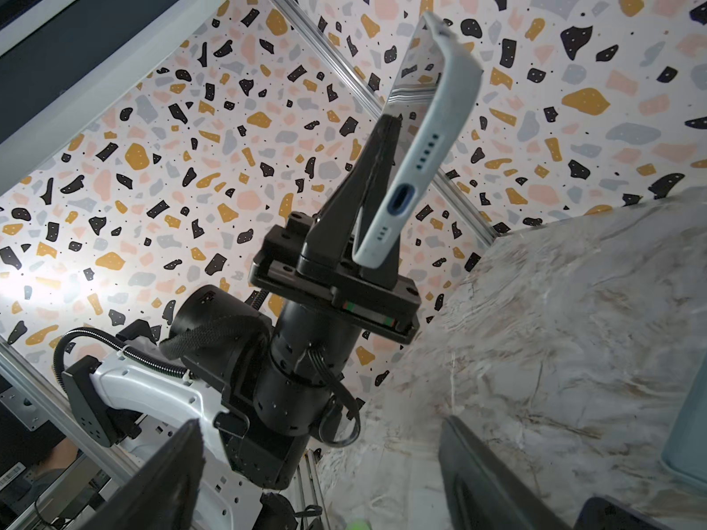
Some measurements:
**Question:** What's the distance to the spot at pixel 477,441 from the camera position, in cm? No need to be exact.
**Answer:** 9

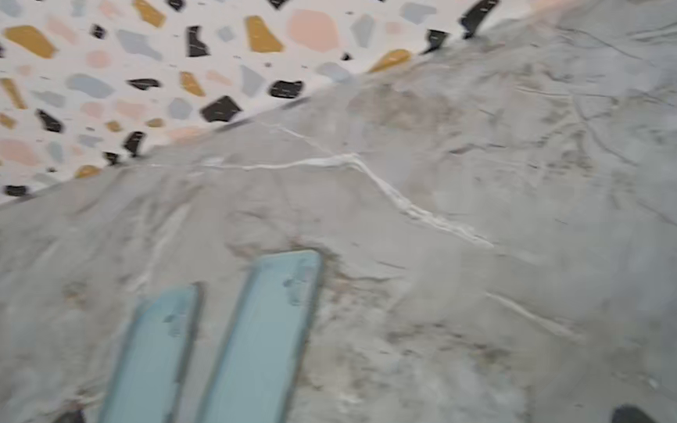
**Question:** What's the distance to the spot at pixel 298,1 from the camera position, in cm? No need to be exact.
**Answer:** 57

